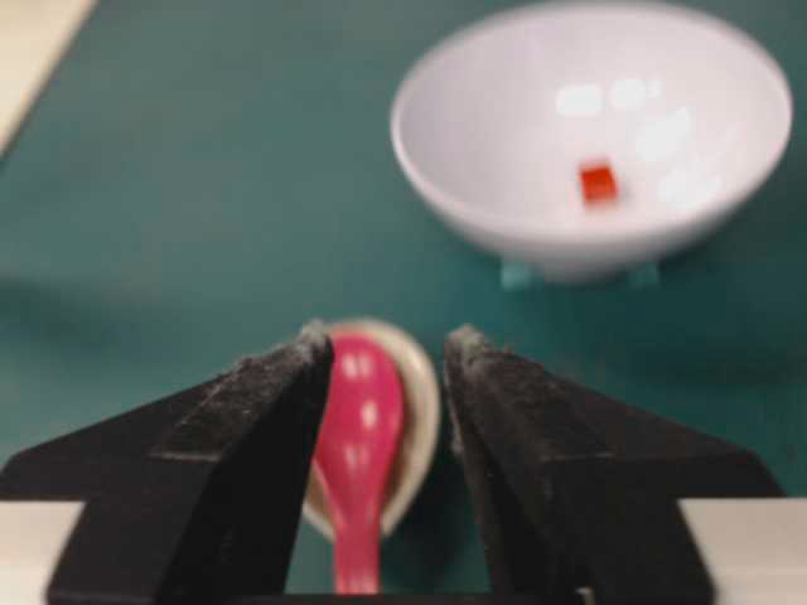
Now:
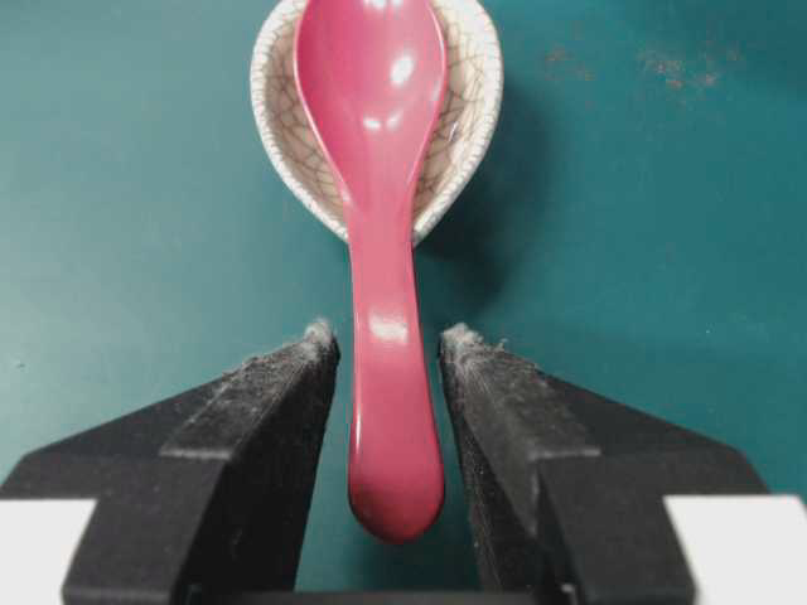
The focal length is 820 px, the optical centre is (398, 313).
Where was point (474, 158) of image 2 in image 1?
[421, 468]
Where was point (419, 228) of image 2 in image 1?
[384, 525]
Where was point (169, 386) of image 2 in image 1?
out of view
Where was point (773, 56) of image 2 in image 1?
[650, 347]
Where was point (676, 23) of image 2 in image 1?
[577, 326]
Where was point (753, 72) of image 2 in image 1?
[635, 362]
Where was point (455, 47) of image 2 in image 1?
[408, 377]
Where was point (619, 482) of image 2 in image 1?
on the gripper
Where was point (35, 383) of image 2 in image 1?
out of view
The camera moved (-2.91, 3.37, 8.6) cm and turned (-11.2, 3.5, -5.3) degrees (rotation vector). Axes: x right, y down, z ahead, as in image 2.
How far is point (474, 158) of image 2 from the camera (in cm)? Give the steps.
Same point in image 1: (421, 468)
Lens distortion: small
Corrected for the turn = (421, 468) rotated by (11.2, -3.5, 5.3) degrees = (364, 305)
Disparity in y = 305 - 158 = 147 px
Pixels from centre = 305 - 313 = -8 px
Depth = (focal length × move down - pixels from centre × move ahead) / disparity = (820 × 3.37 - (-8) × 8.6) / 147 = (2763.4 - (-68.8)) / 147 = 2832.2 / 147 = 19.3 cm
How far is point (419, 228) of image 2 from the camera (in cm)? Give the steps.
Same point in image 1: (384, 525)
Lens distortion: small
Corrected for the turn = (384, 525) rotated by (11.2, -3.5, 5.3) degrees = (323, 356)
Disparity in y = 356 - 228 = 128 px
Pixels from centre = 356 - 313 = 43 px
Depth = (focal length × move down - pixels from centre × move ahead) / disparity = (820 × 3.37 - 43 × 8.6) / 128 = (2763.4 - 369.8) / 128 = 2393.6 / 128 = 18.7 cm
